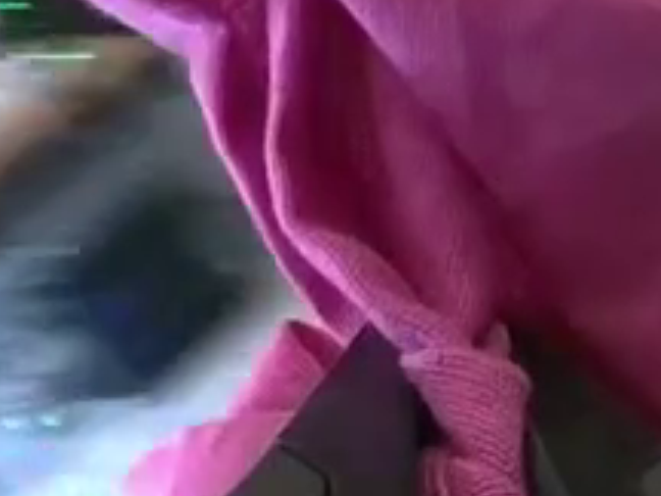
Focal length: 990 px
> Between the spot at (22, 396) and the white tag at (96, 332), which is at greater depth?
not visible
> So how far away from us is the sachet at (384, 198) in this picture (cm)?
not in this picture
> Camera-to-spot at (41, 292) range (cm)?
324.9 centimeters
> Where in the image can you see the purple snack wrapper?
no purple snack wrapper in view
